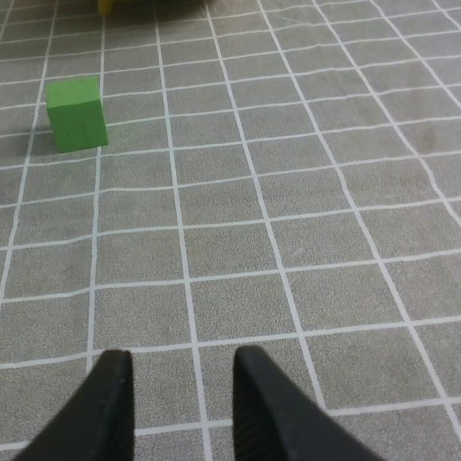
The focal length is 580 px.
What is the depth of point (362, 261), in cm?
30.0
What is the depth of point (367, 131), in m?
0.384
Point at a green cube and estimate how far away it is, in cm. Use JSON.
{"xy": [75, 103], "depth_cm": 38.0}
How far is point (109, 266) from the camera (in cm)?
31.5
